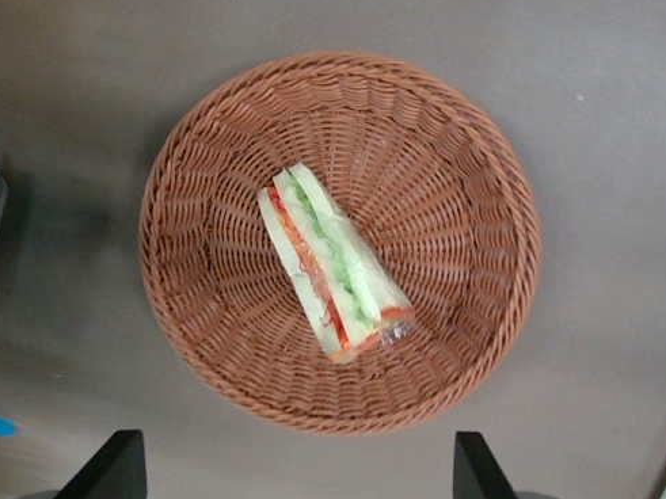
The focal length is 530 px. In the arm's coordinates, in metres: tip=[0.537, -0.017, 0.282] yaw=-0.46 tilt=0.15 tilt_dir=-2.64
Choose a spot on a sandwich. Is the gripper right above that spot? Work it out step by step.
Sandwich: pixel (356, 307)
Spot straight below the gripper: (347, 268)
Error right in the picture ~ 0.007 m
Error up in the picture ~ -0.020 m
Picture right, in the arm's axes = (cos(yaw), sin(yaw)) = (cos(-0.46), sin(-0.46)) = (0.896, -0.444)
Picture up, in the arm's axes = (-sin(yaw), cos(yaw)) = (0.444, 0.896)
Move = error right * picture right + error up * picture up = 0.007 * (0.896, -0.444) + (-0.020) * (0.444, 0.896) = (-0.003, -0.021) m
New position = tip + move = (0.537, -0.017) + (-0.003, -0.021) = (0.534, -0.038) m
Length of the move = sqrt((-0.003)**2 + (-0.021)**2) = 0.021 m
Lined up (within 0.02 m)? 0.021 >= 0.02, so no
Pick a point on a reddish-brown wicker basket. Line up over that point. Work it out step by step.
Reddish-brown wicker basket: pixel (410, 157)
Spot straight below the gripper: (347, 268)
Error right in the picture ~ 0.042 m
Error up in the picture ~ 0.063 m
Picture right, in the arm's axes = (cos(yaw), sin(yaw)) = (cos(-0.46), sin(-0.46)) = (0.896, -0.444)
Picture up, in the arm's axes = (-sin(yaw), cos(yaw)) = (0.444, 0.896)
Move = error right * picture right + error up * picture up = 0.042 * (0.896, -0.444) + 0.063 * (0.444, 0.896) = (0.066, 0.038) m
New position = tip + move = (0.537, -0.017) + (0.066, 0.038) = (0.603, 0.021) m
Length of the move = sqrt(0.066**2 + 0.038**2) = 0.076 m
Lined up to begin with (within 0.02 m)? 0.076 >= 0.02, so no
